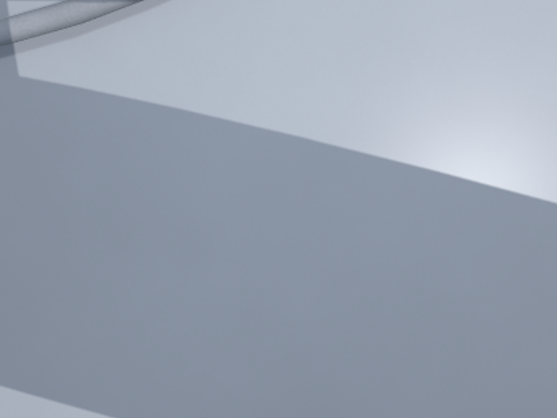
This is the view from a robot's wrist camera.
Input: In this picture, how far from the camera is the spot at (291, 176) in cm?
Output: In camera coordinates, the spot at (291, 176) has a depth of 15.1 cm.
Input: how far apart the spot at (363, 101) and the spot at (361, 331)
[cm]
Output: As the crow flies, the spot at (363, 101) to the spot at (361, 331) is 6.7 cm.
Input: Check: the spot at (71, 108) nearer than 6.7 cm to camera? (yes/no)
Output: No.
Input: Depth to the spot at (363, 101), please. [cm]
Output: The spot at (363, 101) sits 14.7 cm from the camera.
Input: How far are the spot at (71, 108) and the spot at (291, 176) from each other in cm?
Output: As the crow flies, the spot at (71, 108) to the spot at (291, 176) is 6.3 cm.
